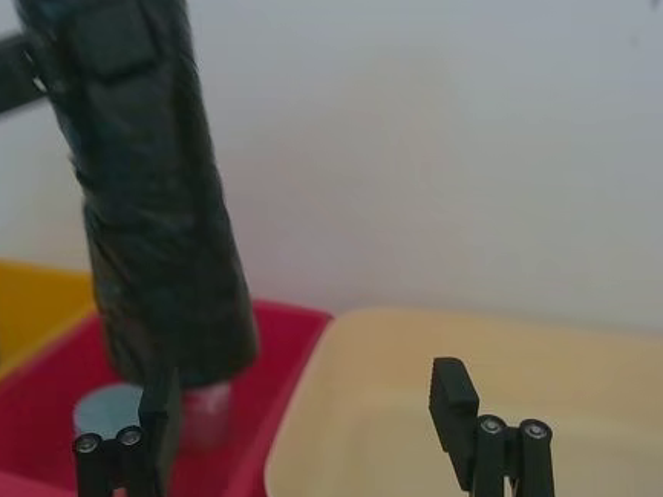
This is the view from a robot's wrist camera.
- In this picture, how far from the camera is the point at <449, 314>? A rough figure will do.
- 46 cm
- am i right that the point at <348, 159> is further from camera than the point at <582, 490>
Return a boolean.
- True
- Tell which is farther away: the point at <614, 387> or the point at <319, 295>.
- The point at <319, 295>
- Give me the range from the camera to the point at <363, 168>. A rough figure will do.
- 47 cm
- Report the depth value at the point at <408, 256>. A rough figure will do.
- 49 cm
